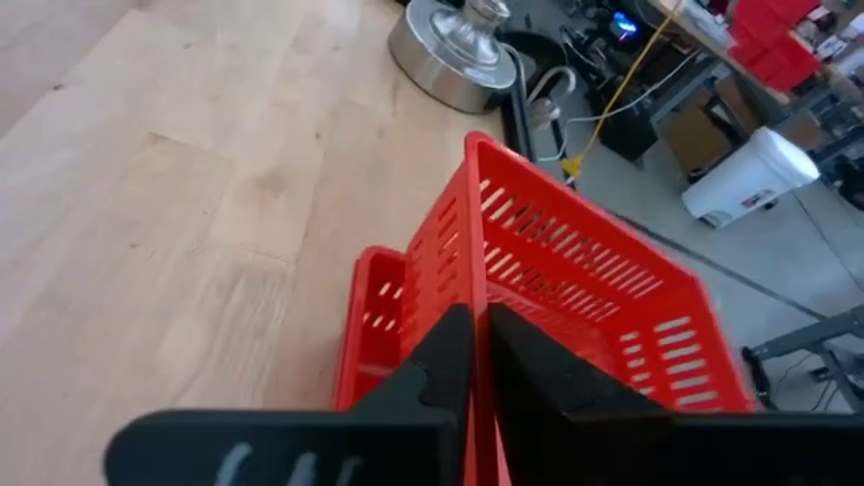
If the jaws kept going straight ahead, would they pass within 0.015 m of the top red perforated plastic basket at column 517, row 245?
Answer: no
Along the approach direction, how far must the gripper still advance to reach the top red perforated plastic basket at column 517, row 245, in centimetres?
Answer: 8.6 cm
